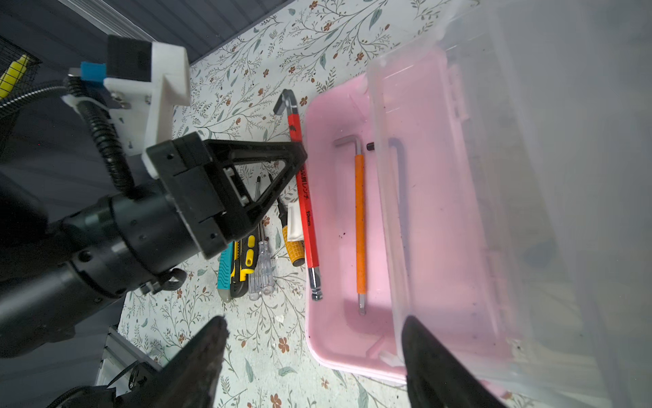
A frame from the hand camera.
[request] Turn the photo upside down with a half-turn. Is the orange-sleeved hex key at pixel (x=360, y=218) then to the left or right of the yellow-and-black utility knife at pixel (x=246, y=260)?
[reply] Left.
[request] Suppose a bug flipped the camera feed horizontally. Would the yellow-and-black utility knife at pixel (x=246, y=260) then show up to the right or left of the orange-sleeved hex key at pixel (x=360, y=218)?
[reply] Right.
